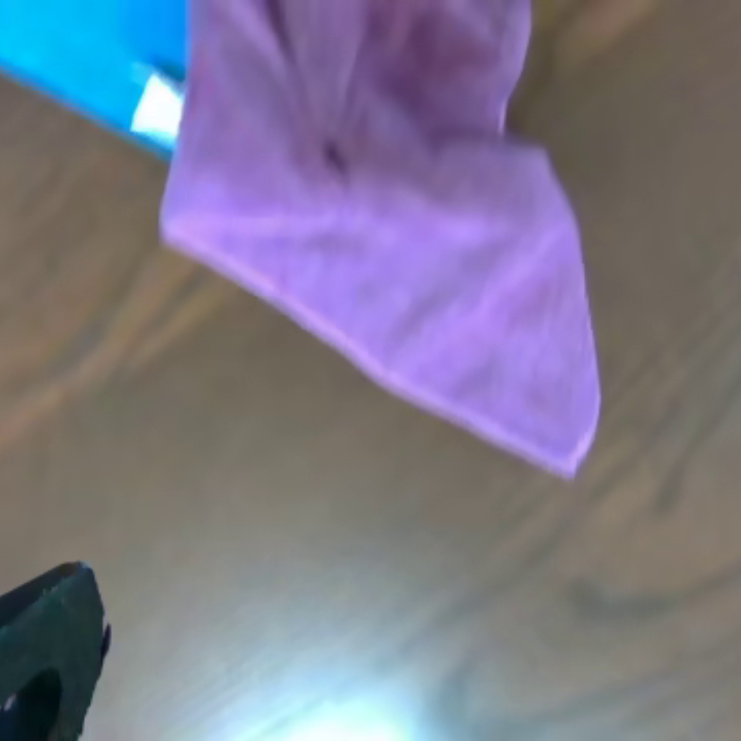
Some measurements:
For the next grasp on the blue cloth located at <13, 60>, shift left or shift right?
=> left
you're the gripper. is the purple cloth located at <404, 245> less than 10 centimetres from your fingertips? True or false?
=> False.
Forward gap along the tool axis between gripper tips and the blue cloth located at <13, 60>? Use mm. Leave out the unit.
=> 222
